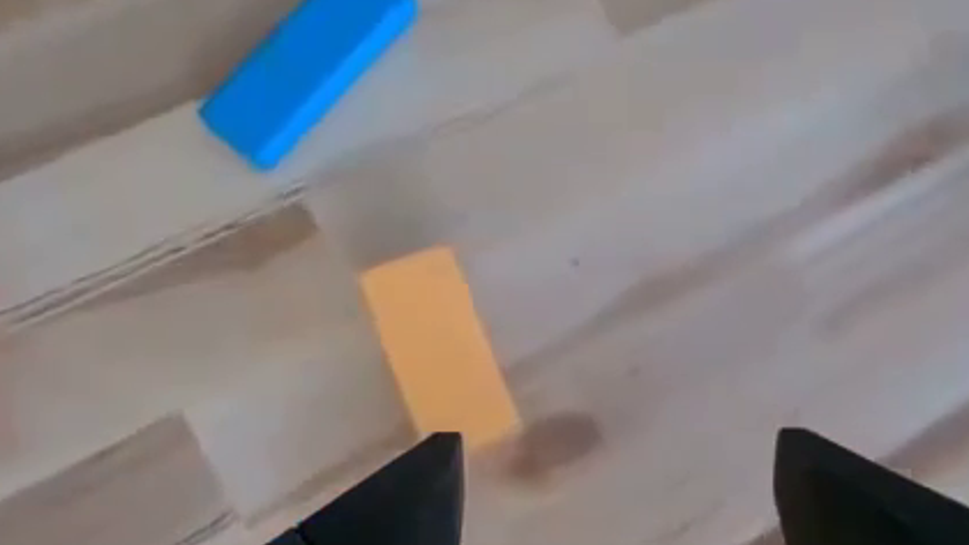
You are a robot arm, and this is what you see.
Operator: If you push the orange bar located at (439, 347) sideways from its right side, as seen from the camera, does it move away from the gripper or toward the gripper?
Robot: Away from the gripper.
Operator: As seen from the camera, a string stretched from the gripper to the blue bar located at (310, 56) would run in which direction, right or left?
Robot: Left.
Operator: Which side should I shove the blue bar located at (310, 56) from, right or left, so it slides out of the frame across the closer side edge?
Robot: Right.
